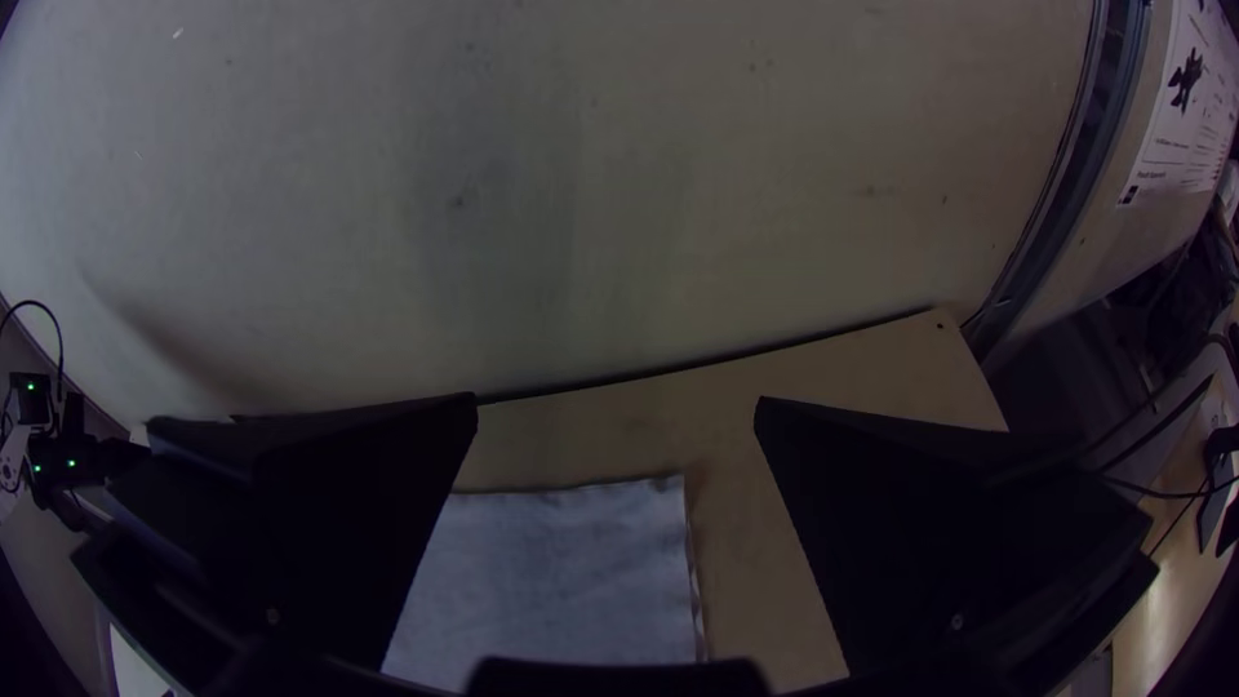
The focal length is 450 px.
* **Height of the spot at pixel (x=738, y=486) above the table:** 0.0 in.
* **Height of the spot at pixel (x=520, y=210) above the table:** 6.6 in.
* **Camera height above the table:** 12.4 in.
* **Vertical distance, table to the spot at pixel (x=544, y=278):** 4.4 in.
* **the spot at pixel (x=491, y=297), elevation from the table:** 4.1 in.
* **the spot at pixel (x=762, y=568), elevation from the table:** 0.0 in.
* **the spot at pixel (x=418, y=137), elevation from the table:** 9.0 in.
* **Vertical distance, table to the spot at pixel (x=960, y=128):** 7.4 in.
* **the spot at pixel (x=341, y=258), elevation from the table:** 6.5 in.
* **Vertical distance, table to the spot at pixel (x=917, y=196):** 5.2 in.
